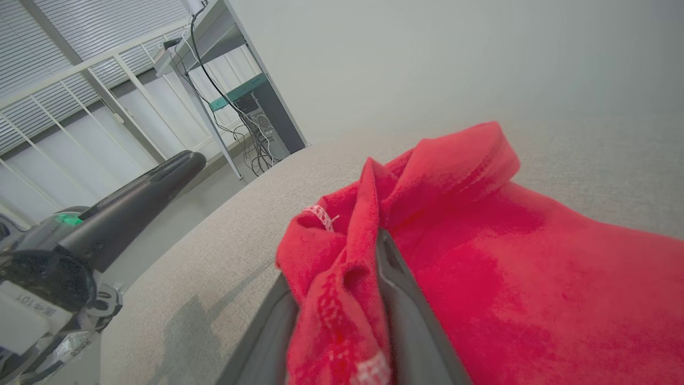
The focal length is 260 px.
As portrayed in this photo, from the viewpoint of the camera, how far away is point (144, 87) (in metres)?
2.06

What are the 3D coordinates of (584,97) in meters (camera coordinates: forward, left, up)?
(0.427, -0.412, 0.192)

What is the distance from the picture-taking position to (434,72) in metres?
0.56

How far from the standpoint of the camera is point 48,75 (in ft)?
5.28

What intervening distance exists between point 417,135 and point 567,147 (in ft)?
0.59

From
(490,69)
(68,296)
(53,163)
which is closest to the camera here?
(68,296)

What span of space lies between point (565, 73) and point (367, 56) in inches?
15.87

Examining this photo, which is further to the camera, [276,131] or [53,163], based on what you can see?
[53,163]

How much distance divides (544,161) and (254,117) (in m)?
1.36

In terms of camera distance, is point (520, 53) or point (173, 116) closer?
point (520, 53)

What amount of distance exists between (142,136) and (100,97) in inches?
14.45

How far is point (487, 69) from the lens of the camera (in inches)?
19.65

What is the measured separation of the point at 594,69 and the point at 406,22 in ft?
1.12

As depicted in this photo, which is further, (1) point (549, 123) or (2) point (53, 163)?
(2) point (53, 163)

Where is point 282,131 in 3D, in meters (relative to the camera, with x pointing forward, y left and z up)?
(1.371, 0.300, 0.413)

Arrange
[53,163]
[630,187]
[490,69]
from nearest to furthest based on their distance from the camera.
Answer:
1. [630,187]
2. [490,69]
3. [53,163]

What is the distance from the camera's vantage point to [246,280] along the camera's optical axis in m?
0.27

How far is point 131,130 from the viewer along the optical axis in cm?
208.1

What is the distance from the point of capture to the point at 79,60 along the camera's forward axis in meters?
1.73

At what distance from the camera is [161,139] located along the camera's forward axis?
2.20 m

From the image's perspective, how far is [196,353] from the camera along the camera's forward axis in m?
0.22

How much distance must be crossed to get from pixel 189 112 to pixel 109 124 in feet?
1.92

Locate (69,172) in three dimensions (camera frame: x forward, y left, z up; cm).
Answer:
(187.6, 200.4, 28.2)
